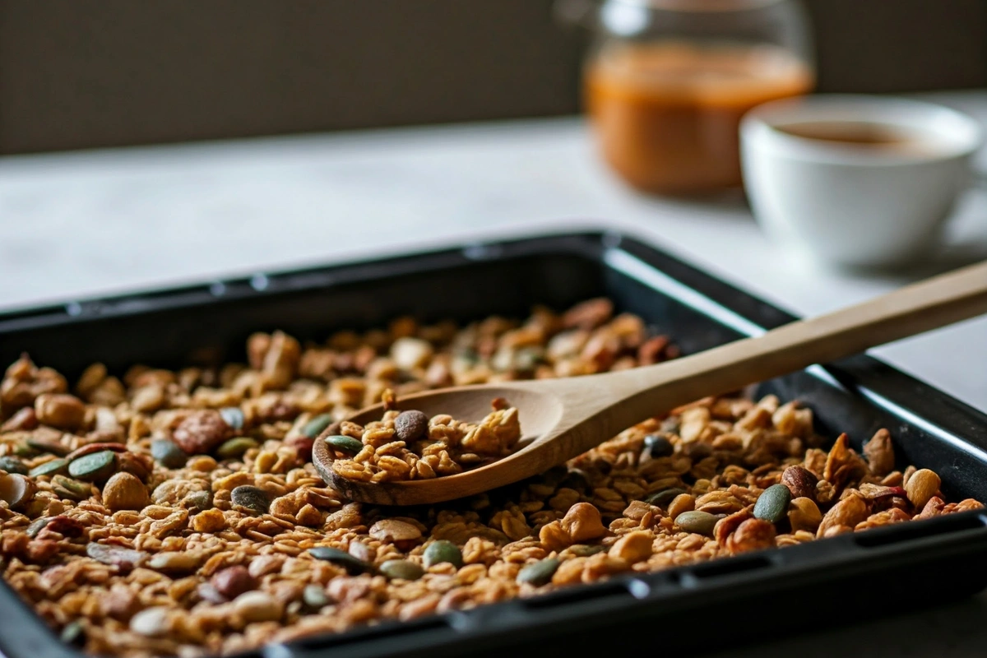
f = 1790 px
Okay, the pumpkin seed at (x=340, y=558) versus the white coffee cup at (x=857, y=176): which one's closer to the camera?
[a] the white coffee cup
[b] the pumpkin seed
b
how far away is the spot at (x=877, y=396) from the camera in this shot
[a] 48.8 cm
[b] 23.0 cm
a
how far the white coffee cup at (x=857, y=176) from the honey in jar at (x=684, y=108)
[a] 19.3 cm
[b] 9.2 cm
b
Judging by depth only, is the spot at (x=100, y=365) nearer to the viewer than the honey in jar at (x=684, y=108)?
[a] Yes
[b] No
a
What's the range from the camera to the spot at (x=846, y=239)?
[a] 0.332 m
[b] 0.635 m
b
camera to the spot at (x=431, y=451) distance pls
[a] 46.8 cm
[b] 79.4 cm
a
